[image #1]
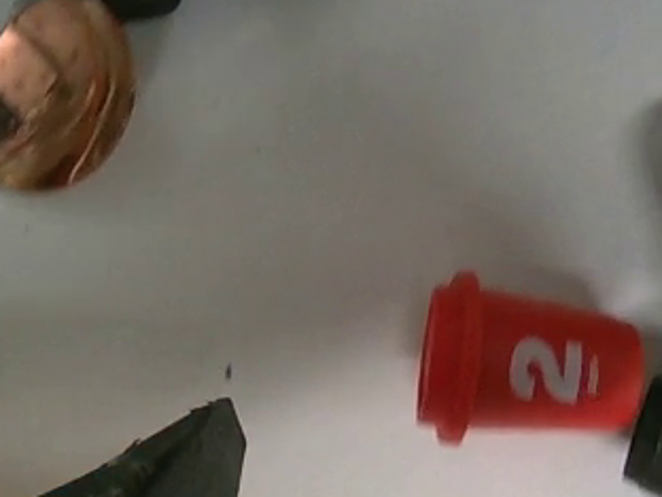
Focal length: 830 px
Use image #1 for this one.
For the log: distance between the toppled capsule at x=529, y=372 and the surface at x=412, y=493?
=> 5.1 centimetres
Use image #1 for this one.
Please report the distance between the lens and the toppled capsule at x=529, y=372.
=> 15.6 centimetres
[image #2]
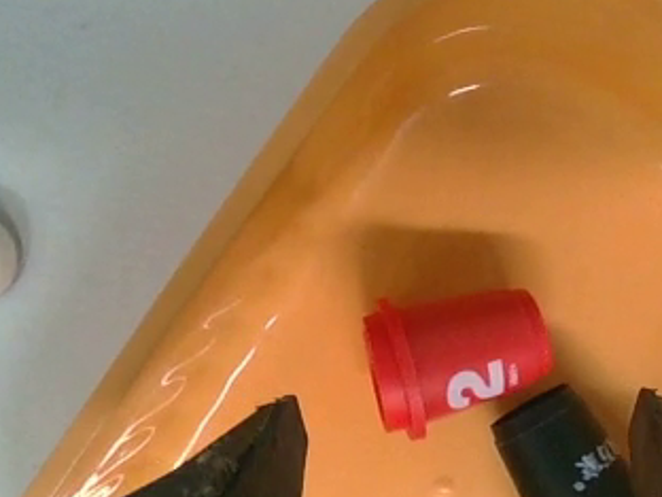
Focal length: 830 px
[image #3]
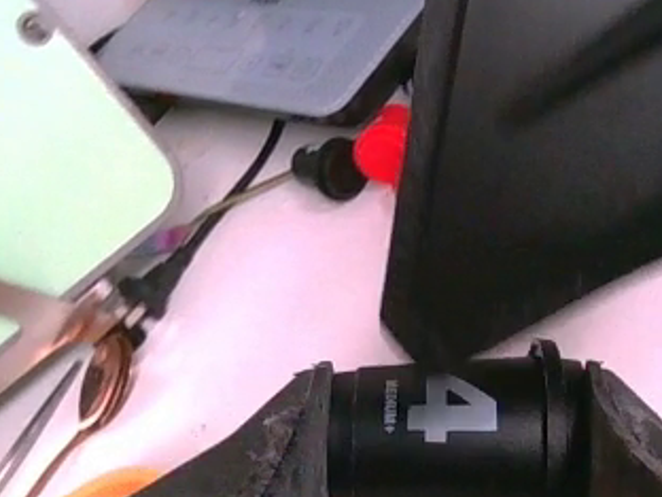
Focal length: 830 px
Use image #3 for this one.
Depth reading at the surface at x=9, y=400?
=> 51.1 centimetres
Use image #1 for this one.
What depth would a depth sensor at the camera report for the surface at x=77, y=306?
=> 20.4 centimetres
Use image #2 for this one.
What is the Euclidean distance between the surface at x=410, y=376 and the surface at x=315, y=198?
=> 5.2 centimetres
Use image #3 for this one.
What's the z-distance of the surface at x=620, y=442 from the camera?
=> 10.8 centimetres
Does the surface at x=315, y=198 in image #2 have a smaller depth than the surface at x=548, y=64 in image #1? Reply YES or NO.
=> NO
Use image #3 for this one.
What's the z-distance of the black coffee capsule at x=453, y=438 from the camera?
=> 13.3 centimetres
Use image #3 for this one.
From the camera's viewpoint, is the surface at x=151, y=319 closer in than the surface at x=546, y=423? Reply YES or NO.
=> NO
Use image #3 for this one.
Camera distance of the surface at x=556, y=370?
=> 13.8 centimetres
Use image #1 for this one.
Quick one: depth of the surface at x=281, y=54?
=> 19.4 centimetres
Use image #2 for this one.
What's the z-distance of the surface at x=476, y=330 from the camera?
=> 19.7 centimetres
